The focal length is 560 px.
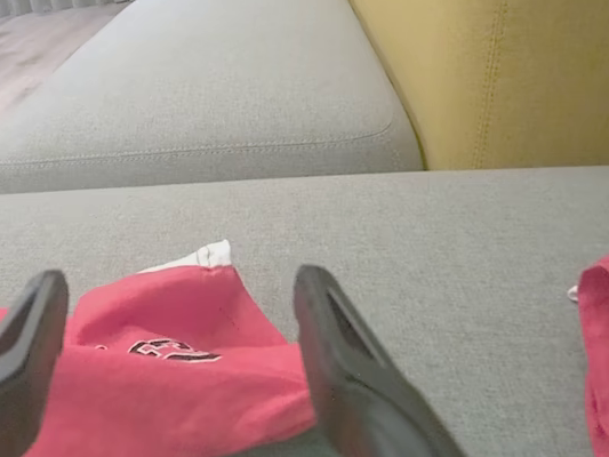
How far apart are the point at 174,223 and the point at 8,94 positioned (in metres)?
1.967

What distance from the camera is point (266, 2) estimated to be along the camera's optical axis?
1.129 meters

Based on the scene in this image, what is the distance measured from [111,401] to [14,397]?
0.122 metres

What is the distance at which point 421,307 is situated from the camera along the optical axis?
310 mm

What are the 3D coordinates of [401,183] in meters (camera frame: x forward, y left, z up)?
(0.459, -0.071, 0.034)

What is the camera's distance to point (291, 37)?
35.26 inches

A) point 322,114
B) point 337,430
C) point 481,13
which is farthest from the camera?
point 322,114

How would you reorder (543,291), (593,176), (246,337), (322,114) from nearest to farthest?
(246,337) < (543,291) < (593,176) < (322,114)

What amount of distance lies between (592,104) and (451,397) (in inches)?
15.16

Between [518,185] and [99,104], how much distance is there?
19.46 inches

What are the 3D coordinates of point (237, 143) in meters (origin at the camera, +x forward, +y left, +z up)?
(0.626, 0.075, 0.094)

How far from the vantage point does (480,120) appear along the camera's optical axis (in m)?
0.585

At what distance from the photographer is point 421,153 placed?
699 millimetres

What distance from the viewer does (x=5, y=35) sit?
117.44 inches

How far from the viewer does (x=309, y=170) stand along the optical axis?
2.067ft

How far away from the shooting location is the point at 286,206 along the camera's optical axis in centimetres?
41.6

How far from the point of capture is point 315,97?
694 millimetres

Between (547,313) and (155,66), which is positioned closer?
(547,313)

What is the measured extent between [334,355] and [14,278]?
31.1 centimetres

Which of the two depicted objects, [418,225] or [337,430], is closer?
[337,430]

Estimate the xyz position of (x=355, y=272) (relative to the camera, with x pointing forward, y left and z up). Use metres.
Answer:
(0.335, -0.028, -0.025)

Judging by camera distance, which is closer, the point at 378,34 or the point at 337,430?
the point at 337,430
